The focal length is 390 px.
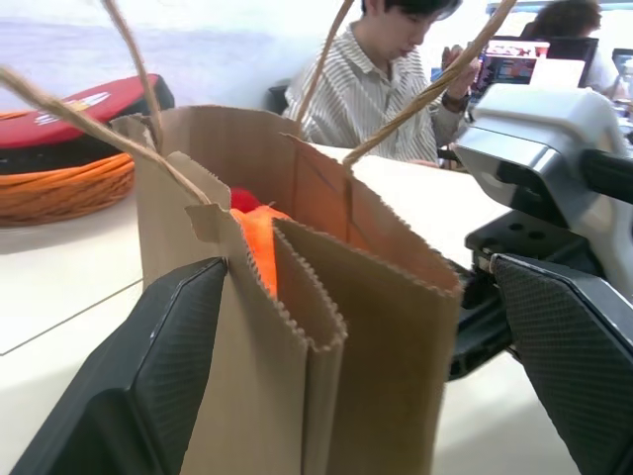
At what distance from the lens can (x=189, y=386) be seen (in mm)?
69

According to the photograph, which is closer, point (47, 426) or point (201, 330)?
point (47, 426)

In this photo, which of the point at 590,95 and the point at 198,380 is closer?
the point at 198,380

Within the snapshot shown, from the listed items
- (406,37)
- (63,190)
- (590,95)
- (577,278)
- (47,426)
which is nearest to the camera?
(47,426)

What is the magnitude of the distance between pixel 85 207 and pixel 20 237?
0.238 ft

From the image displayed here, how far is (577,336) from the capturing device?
0.069m

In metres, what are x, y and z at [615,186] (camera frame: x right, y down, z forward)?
(0.092, -0.017, 0.118)

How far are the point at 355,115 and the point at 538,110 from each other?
849 millimetres

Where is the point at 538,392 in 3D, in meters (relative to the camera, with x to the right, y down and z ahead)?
(0.047, 0.032, 0.082)

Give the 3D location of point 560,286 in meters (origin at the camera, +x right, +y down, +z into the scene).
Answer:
(0.048, 0.009, 0.075)

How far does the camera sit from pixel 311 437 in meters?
0.084

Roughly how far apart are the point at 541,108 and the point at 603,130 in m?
0.019

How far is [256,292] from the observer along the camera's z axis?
88 millimetres

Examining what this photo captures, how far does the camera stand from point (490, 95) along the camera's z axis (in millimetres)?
145

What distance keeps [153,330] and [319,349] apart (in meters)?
0.028

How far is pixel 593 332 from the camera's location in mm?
66

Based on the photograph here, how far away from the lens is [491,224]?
15.8cm

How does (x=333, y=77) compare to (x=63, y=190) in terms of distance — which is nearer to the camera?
(x=63, y=190)

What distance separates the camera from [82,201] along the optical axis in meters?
0.439

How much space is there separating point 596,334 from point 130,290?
13.64 inches

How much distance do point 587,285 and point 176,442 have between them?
0.259 feet

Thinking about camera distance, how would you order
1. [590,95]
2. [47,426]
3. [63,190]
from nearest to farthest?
1. [47,426]
2. [590,95]
3. [63,190]

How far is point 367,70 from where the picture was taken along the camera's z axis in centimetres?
91.3
